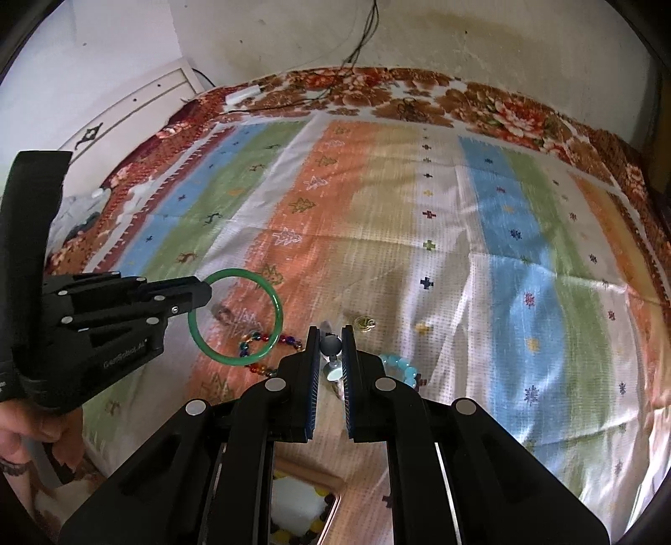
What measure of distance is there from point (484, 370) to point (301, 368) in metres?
0.21

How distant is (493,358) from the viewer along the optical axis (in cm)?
21.8

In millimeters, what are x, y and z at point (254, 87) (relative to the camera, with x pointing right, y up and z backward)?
(-309, 724, -773)

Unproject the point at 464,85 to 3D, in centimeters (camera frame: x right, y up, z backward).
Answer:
(41.7, 60.6, -58.3)

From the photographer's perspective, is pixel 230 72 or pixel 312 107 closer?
pixel 312 107

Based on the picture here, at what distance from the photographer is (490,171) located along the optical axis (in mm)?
410

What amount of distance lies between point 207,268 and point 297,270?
126 millimetres

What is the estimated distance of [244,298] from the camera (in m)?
0.29

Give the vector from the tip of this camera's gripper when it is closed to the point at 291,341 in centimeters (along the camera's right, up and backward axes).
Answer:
(-4.4, -3.0, -12.1)

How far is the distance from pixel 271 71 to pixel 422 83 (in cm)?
60.6

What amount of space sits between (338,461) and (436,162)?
0.49 m

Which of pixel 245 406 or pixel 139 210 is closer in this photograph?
pixel 245 406

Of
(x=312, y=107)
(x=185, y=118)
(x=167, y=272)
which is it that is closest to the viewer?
(x=167, y=272)

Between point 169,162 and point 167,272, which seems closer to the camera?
point 167,272

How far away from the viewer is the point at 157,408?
0.20 m

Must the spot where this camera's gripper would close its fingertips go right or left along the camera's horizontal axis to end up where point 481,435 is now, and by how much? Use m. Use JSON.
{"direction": "right", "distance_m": 0.036}

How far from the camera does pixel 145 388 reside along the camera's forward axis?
0.22 meters

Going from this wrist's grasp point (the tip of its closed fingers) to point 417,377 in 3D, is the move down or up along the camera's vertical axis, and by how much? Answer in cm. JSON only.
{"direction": "down", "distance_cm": 6.0}

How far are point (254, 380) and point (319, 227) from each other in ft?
0.70

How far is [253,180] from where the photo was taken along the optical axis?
1.438 feet

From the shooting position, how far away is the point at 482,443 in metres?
0.04

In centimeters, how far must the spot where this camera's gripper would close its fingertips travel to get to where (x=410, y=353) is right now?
13.5

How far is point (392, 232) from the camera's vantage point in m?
0.33

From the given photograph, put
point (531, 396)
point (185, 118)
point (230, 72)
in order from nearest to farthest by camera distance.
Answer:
point (531, 396), point (185, 118), point (230, 72)

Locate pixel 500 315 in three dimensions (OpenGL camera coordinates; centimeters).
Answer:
(18.5, -4.6, -24.2)

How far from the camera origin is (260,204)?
0.39 metres

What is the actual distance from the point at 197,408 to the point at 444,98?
34.39 inches
